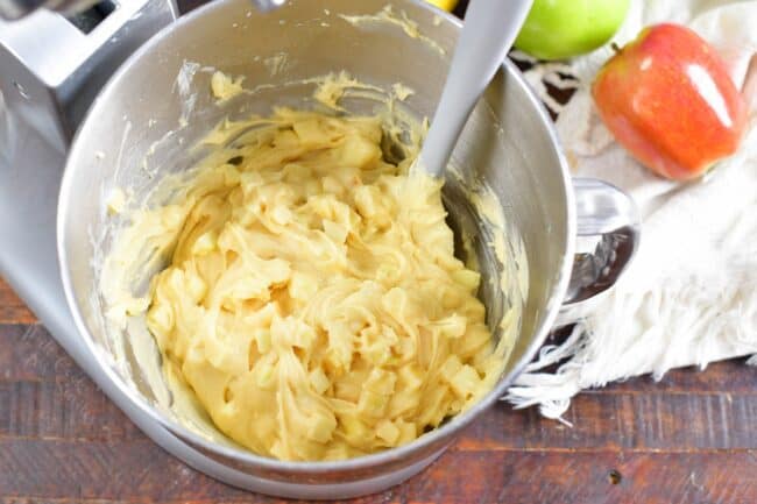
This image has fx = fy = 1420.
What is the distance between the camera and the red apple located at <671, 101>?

69.4 centimetres

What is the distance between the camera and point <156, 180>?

66.1 centimetres

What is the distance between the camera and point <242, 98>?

66.3 centimetres

